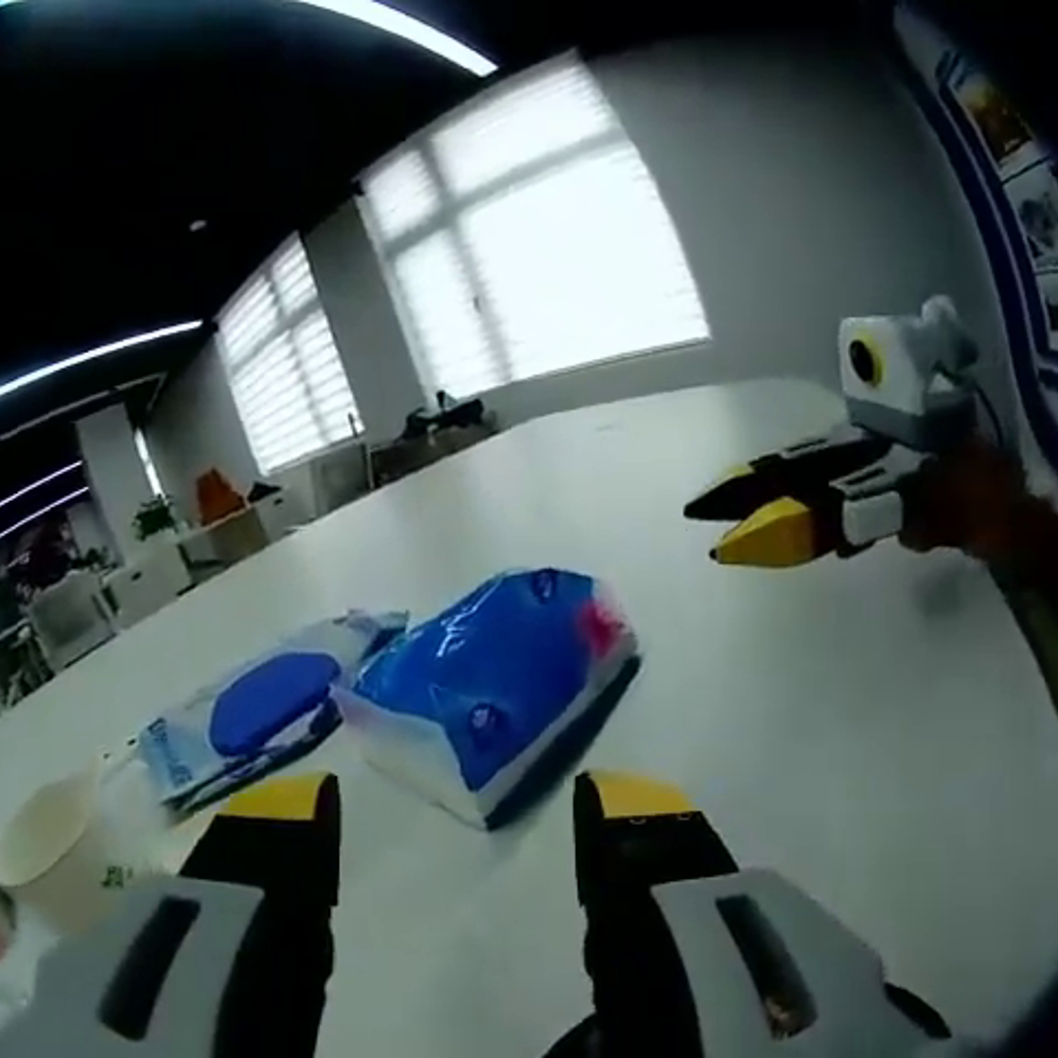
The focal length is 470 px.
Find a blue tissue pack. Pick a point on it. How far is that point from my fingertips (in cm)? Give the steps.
Where the fingertips would meet: at (459, 739), depth ≈ 12.4 cm
Blue tissue pack: at (459, 710), depth ≈ 17.3 cm
Forward = object depth − fingertip depth = 17.3 − 12.4 = 4.9 cm
Right of the fingertips ≈ -0.1 cm
Down from the fingertips ≈ 0.8 cm
Distance = √(forward² + right² + down²) = √(4.9² + (-0.1)² + 0.8²) = 5.0 cm
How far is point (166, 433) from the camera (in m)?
5.47
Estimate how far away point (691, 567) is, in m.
0.33
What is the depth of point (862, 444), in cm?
18.4
